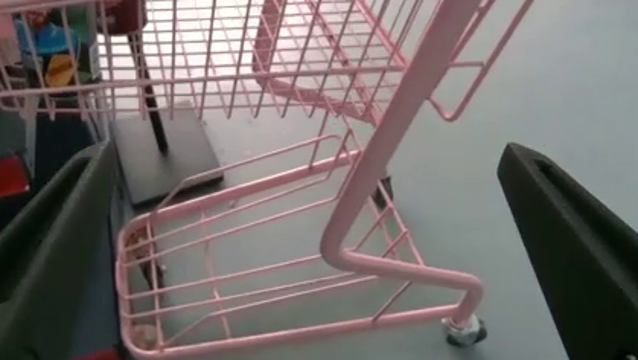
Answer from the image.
How distant is the wheel @ <463, 333> from pixel <634, 84>? -> 1.02 m
Estimate depth: the wheel @ <463, 333>. -> 0.94 m
From the camera, how far is pixel <593, 180>? -> 1.29 m
Work out how far pixel <446, 131> is from the camera's viewpoint. -> 1.34 m
Which is farther away in this picture, pixel <634, 84> or pixel <280, 319>? -> pixel <634, 84>
Estimate how far from the lens pixel <143, 165> is. -> 1.16 m
What's farther from the viewpoint: pixel <163, 229> or pixel <443, 179>? -> pixel <443, 179>
